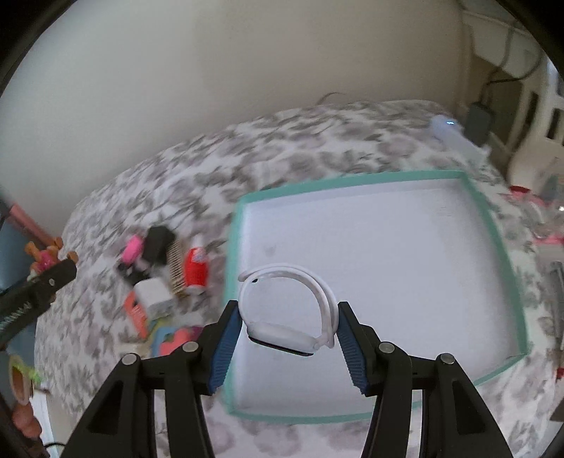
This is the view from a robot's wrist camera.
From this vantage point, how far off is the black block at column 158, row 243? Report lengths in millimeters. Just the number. 258
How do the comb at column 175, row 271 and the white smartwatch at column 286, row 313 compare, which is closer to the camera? white smartwatch
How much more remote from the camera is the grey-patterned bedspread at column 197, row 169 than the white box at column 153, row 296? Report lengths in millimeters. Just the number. 147
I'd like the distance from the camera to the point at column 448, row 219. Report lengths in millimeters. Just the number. 201
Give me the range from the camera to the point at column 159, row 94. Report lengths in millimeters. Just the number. 352
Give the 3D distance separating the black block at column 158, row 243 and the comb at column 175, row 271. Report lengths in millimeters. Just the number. 53
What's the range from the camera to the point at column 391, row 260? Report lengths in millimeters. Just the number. 199
